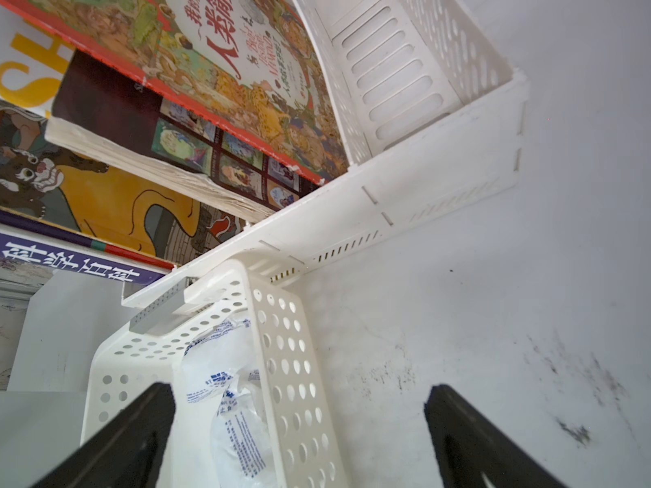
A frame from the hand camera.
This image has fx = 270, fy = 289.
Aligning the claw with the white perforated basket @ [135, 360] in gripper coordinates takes 16.1 centimetres to the left and 13.2 centimetres down.
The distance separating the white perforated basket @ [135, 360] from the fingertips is 24.6 centimetres.
